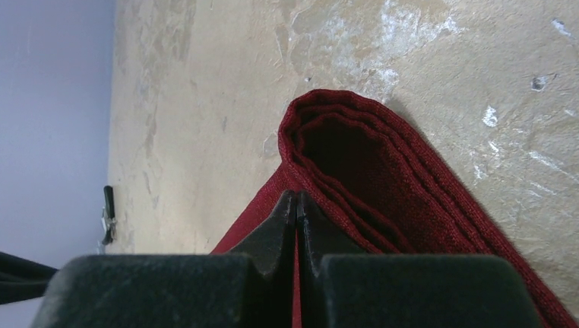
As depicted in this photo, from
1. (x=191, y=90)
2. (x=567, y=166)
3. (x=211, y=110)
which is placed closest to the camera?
(x=567, y=166)

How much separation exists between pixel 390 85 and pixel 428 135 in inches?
0.94

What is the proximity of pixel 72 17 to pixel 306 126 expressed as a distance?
62.8 cm

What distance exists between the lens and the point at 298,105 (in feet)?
0.434

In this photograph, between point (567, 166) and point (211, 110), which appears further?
point (211, 110)

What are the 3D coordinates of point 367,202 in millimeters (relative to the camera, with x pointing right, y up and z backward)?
(29, -14, -120)

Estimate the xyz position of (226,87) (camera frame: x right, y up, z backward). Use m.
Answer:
(-0.043, 0.052, -0.225)

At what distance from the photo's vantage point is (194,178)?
0.274m

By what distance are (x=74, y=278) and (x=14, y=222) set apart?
0.763 m

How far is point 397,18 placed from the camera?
4.55 inches

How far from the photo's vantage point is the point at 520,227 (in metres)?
0.085

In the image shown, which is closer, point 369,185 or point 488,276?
point 488,276

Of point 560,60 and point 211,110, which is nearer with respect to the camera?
point 560,60

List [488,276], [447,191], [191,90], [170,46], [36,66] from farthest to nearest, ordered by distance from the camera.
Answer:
[36,66], [170,46], [191,90], [447,191], [488,276]

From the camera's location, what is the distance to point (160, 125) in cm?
35.1

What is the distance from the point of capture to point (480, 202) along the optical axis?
0.306 feet

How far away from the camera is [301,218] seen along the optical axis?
108mm

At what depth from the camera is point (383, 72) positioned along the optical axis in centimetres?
12.1

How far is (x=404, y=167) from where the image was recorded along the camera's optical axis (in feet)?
0.354

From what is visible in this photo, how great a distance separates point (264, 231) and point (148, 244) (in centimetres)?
34.9

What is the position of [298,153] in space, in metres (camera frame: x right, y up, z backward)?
(0.004, 0.004, -0.129)

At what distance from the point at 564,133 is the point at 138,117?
0.443 meters

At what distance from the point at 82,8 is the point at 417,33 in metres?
0.654
